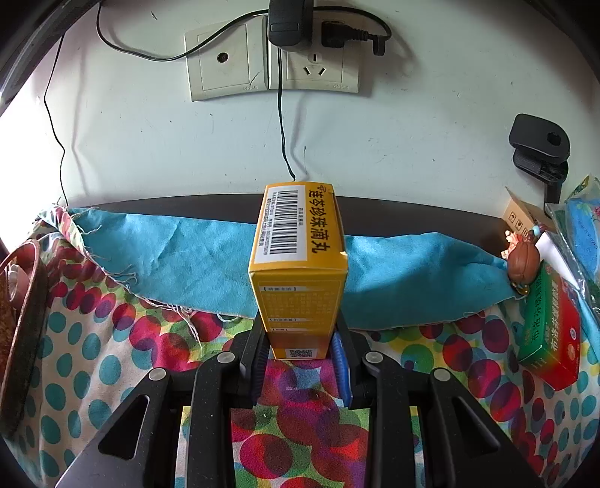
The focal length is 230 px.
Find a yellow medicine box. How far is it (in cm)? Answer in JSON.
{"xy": [297, 262], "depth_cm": 6.7}
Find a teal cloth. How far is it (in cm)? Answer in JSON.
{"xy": [186, 262], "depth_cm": 17.3}
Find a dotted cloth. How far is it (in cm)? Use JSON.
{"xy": [112, 348], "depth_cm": 11.7}
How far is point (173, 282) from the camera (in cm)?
16.0
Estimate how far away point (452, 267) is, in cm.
14.5
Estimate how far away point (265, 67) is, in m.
0.15
